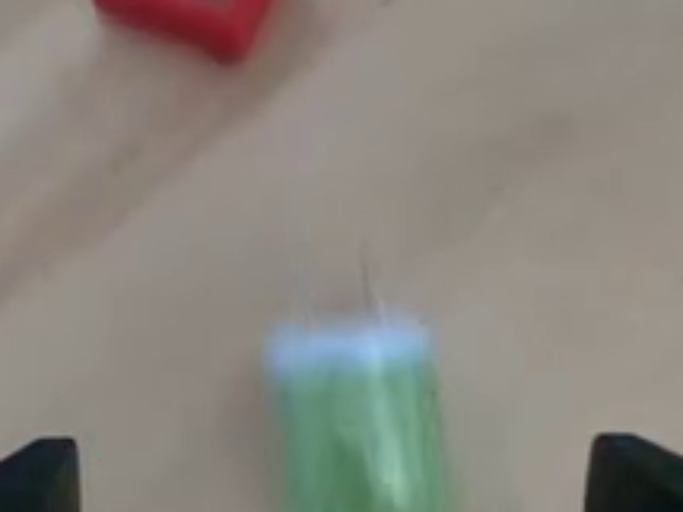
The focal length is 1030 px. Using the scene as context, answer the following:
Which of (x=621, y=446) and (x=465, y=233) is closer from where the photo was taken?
(x=621, y=446)

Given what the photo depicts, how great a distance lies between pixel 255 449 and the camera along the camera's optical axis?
0.20 m

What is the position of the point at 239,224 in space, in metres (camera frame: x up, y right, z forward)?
(0.006, -0.021, 0.214)

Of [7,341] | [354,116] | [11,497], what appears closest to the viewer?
[11,497]

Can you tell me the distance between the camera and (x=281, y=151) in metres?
0.22

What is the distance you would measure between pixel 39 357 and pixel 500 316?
93 mm

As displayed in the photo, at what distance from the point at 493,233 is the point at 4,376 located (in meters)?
0.10

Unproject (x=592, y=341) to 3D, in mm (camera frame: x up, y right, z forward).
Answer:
(-17, 50, 213)

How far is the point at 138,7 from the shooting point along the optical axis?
0.22m

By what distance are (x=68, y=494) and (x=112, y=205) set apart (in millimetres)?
123

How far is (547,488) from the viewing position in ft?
0.67

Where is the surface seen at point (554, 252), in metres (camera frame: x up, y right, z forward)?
(0.000, 0.043, 0.218)

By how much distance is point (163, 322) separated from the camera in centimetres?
20.7

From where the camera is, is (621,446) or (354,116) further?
(354,116)

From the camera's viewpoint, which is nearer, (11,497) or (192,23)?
(11,497)

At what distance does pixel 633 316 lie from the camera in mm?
215

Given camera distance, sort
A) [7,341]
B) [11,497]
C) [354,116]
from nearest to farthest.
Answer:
[11,497], [7,341], [354,116]

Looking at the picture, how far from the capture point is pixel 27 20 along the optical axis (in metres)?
0.22

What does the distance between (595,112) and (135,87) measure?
99 mm

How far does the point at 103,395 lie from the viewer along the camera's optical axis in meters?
0.20

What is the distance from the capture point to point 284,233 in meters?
0.21

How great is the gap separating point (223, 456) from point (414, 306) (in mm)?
49
